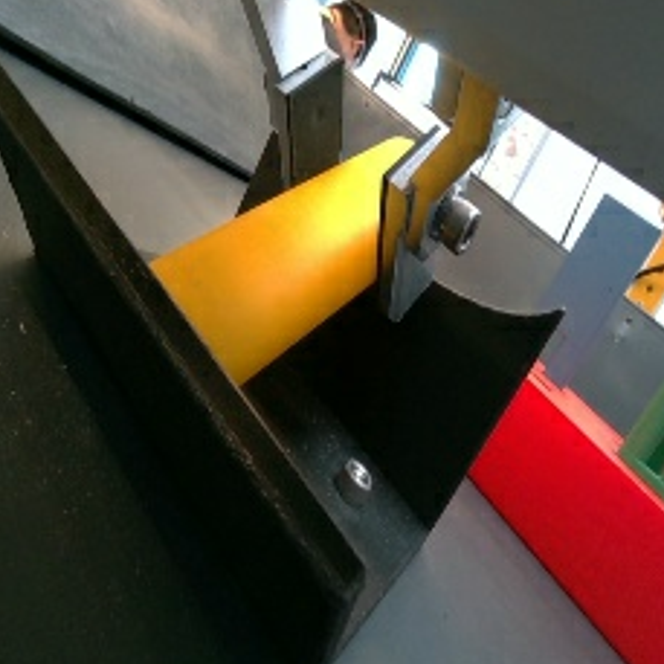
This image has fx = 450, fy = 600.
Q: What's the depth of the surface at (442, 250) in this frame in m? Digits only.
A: 0.589
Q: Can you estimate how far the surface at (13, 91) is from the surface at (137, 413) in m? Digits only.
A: 0.059
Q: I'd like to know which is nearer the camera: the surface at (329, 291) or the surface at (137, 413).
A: surface at (137, 413)
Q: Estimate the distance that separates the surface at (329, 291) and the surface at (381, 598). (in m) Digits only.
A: 0.062
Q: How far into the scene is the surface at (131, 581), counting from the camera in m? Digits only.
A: 0.081
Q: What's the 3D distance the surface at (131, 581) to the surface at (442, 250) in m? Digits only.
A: 0.551
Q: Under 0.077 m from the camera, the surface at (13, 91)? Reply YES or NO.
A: NO.
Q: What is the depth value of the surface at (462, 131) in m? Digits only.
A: 0.095
